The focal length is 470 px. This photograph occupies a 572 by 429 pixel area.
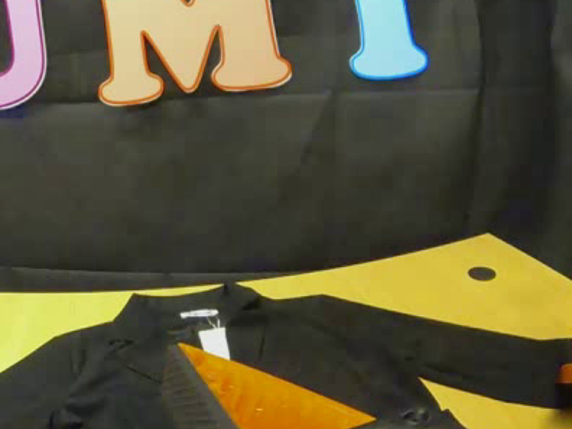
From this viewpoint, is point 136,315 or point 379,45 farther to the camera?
point 379,45

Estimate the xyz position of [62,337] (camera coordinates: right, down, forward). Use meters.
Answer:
(-0.261, 0.186, 0.514)

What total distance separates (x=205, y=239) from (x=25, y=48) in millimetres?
496

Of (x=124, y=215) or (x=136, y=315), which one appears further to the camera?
(x=124, y=215)

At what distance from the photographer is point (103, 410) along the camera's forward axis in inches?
15.26

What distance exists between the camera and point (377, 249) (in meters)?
0.867

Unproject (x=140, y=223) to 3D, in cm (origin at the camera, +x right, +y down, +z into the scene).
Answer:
(-25.0, 1.8, 76.7)

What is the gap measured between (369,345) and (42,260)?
59.1 cm

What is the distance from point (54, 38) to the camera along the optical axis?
630 mm

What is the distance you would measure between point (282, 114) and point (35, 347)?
1.811 ft

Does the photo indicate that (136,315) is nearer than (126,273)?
Yes

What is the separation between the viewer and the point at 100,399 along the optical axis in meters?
0.404

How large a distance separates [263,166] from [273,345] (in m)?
0.366

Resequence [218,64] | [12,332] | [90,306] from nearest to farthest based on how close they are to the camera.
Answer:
[12,332], [90,306], [218,64]

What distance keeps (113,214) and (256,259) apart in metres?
0.276

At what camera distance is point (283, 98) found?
755 mm

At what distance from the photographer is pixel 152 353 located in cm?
50.5

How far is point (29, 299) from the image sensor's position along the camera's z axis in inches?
23.62

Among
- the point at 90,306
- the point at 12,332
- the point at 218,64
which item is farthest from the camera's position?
the point at 218,64

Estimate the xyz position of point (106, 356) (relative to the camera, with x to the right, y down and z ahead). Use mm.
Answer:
(-189, 193, 487)

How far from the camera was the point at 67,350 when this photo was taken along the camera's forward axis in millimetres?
487

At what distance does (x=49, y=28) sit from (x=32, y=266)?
1.638 ft

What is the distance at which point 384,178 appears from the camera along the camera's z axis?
2.704 ft
